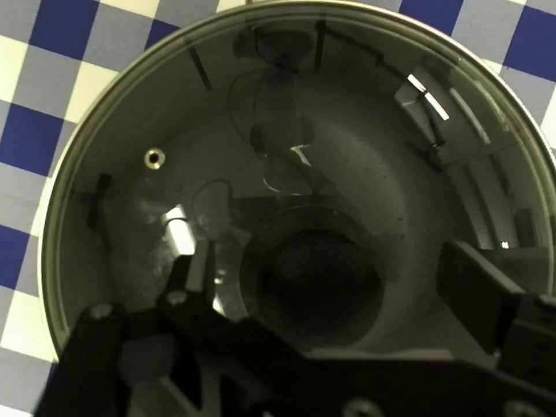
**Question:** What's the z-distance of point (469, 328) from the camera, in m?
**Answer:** 0.147 meters

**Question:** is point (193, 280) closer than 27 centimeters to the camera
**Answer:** Yes

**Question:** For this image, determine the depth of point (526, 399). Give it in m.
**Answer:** 0.078 meters

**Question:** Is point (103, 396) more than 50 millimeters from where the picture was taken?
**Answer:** Yes

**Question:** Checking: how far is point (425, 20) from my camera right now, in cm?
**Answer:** 30.6 centimeters

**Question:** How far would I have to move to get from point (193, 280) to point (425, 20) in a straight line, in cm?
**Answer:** 26.9 centimeters

